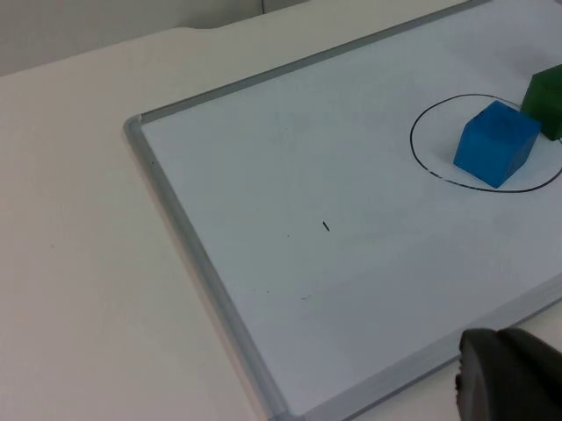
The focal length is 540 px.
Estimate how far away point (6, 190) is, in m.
0.536
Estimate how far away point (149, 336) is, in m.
0.426
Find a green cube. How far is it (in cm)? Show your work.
Location: (546, 98)
Edges: (541, 72), (541, 132)
Size in pixels = 132 - 72 = 60 px
True size ~ 5.9 cm
Distance = focal length * true size / size in pixels = 540 * 5.9 / 60 = 53.1 cm
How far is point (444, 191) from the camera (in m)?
0.509
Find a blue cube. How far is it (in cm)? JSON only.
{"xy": [496, 145], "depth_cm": 47.7}
